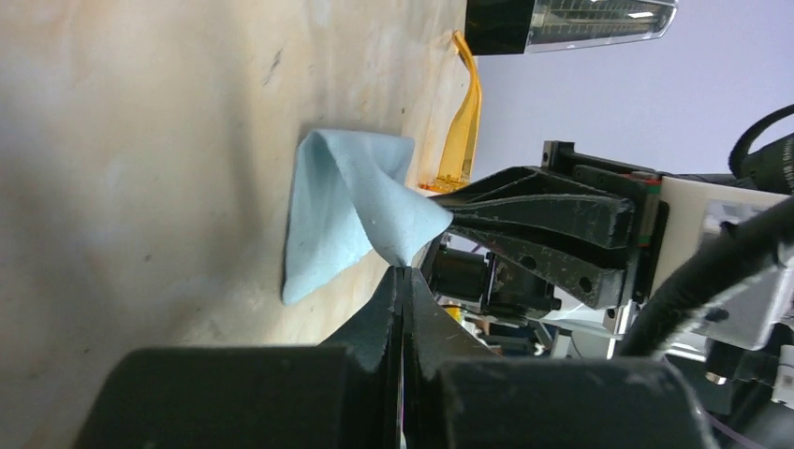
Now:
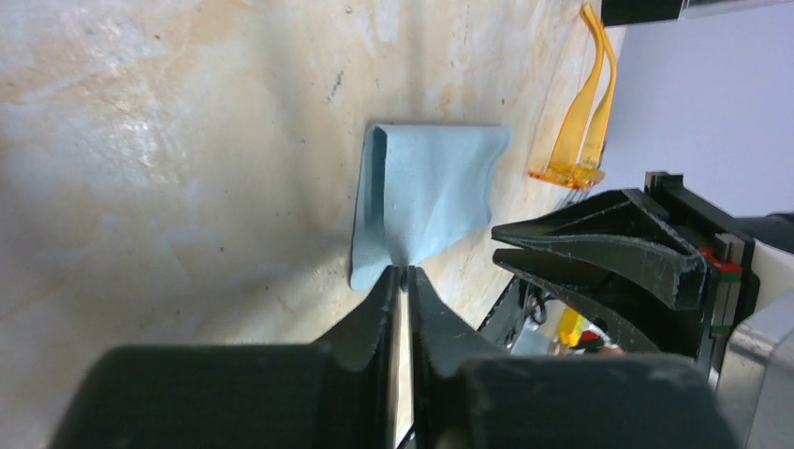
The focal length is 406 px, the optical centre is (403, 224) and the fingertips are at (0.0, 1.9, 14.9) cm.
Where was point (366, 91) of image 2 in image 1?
[301, 77]
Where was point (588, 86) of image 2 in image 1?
[467, 103]
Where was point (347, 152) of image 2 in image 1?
[283, 144]
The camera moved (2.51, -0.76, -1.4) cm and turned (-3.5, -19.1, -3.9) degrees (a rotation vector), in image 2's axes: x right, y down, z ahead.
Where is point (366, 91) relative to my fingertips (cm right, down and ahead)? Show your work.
Match in image 1: (301, 77)
Lens distortion: small
With the camera's turn undone = (301, 77) rotated by (3.5, 19.1, 3.9) degrees = (449, 50)
Shift in x = 449 - 366 = 83 px
Pixels from centre = 449 - 403 = 46 px
Depth = (focal length * move right - pixels from centre * move ahead) / shift = (406 * 2.51 - 46 * (-1.4)) / 83 = (1019.06 - (-64.4)) / 83 = 1083.46 / 83 = 13.1 cm
Right of the camera = (x - centre x) * depth / focal length = (366 - 403) * 13.1 / 406 = -1.2 cm
Down from the camera = (y - centre y) * depth / focal length = (91 - 224) * 13.1 / 406 = -4.3 cm
Offset = (right, down, depth) - fingertips = (-1.2, -4.3, 13.1) - (0.0, 1.9, 14.9) = (-1.2, -6.2, -1.8) cm
Is that point where the fingertips would close? no
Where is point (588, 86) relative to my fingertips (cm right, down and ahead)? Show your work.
Match in image 1: (467, 103)
Lens distortion: small
With the camera's turn undone = (467, 103) rotated by (3.5, 19.1, 3.9) degrees = (633, 69)
Shift in x = 633 - 588 = 45 px
Pixels from centre = 633 - 403 = 230 px
Depth = (focal length * move right - pixels from centre * move ahead) / shift = (406 * 2.51 - 230 * (-1.4)) / 45 = (1019.06 - (-322)) / 45 = 1341.06 / 45 = 29.8 cm
Right of the camera = (x - centre x) * depth / focal length = (588 - 403) * 29.8 / 406 = 13.6 cm
Down from the camera = (y - centre y) * depth / focal length = (86 - 224) * 29.8 / 406 = -10.1 cm
Offset = (right, down, depth) - fingertips = (13.6, -10.1, 29.8) - (0.0, 1.9, 14.9) = (13.6, -12.0, 14.9) cm
Is that point where the fingertips would close? no
